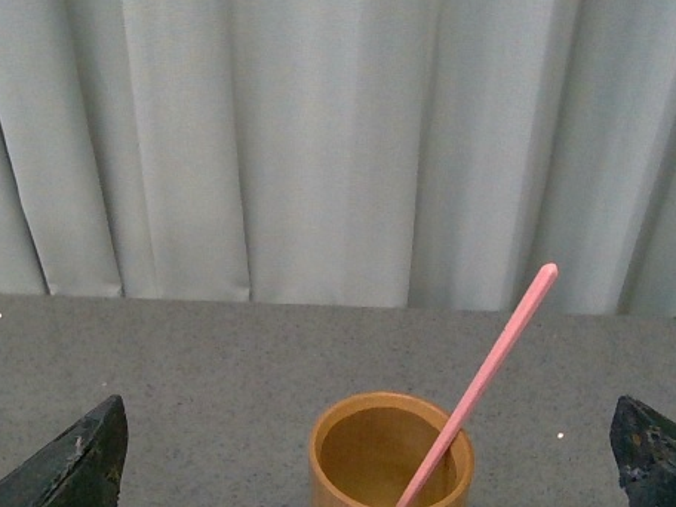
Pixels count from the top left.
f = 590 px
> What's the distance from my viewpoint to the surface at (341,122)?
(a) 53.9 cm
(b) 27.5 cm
a
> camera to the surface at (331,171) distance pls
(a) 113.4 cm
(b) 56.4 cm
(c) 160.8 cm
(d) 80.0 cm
b
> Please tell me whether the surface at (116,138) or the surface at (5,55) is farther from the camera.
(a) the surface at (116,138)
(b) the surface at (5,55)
a
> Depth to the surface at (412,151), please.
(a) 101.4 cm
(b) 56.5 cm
b
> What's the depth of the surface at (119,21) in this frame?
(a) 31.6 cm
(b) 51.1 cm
b
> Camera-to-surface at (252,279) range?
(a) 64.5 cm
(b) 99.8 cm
a
